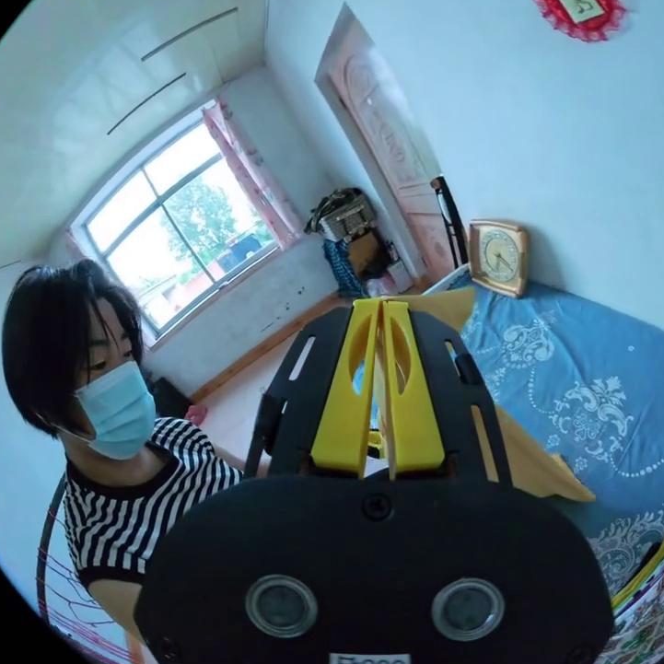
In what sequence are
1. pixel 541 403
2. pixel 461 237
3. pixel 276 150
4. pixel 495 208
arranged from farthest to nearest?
1. pixel 276 150
2. pixel 461 237
3. pixel 495 208
4. pixel 541 403

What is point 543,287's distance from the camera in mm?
1168

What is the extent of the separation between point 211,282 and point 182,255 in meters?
0.717

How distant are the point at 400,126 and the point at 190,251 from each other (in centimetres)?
396.9

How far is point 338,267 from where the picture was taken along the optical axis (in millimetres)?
3995

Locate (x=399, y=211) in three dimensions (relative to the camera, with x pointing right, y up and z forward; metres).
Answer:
(0.787, 1.465, 2.843)

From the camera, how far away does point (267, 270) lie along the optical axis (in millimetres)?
4238

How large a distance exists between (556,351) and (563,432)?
412 millimetres

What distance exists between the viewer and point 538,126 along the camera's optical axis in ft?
2.060

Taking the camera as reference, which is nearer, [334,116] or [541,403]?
[541,403]

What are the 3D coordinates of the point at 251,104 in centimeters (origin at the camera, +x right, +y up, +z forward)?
(-146.4, 352.3, 307.4)

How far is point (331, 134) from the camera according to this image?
8.906 ft

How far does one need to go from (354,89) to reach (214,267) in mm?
3587

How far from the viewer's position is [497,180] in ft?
3.490

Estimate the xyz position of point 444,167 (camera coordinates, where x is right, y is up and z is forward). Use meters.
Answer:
(0.724, 1.109, 1.401)

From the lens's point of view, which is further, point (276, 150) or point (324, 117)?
point (276, 150)

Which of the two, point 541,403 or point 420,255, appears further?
point 420,255

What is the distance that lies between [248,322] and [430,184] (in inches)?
147.80

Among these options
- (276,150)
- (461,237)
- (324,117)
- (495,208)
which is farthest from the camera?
(276,150)

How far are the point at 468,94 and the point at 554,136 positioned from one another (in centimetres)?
51.5

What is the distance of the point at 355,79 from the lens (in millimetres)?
1673

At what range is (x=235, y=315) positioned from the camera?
14.583 feet

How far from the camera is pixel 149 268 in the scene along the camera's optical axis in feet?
13.498
